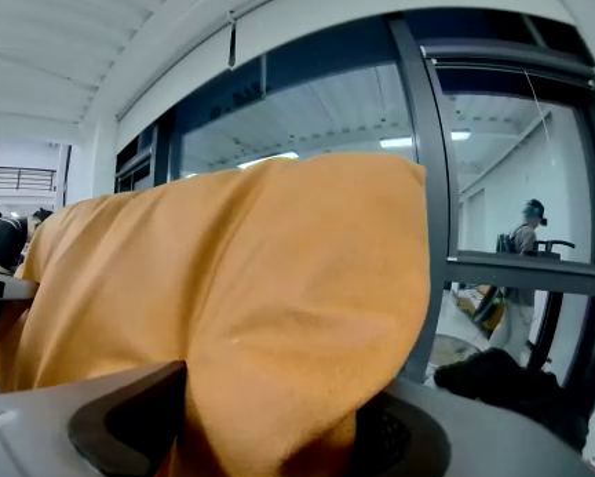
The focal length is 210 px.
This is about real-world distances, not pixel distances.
| direct distance the spot at column 201, row 93–the spot at column 127, row 131 | 1.0 meters. |
| direct distance the spot at column 402, row 120–the spot at column 124, row 170 | 3.2 meters. |
| direct distance the spot at column 292, row 116–the spot at column 288, row 139 | 0.5 meters. |
| farthest of the spot at column 108, row 122 and the spot at column 292, row 116 | The spot at column 292, row 116. |
| distance camera to the spot at column 127, row 131 | 1.5 meters. |
| sensor-to-spot at column 402, row 120 distance | 2.5 meters. |
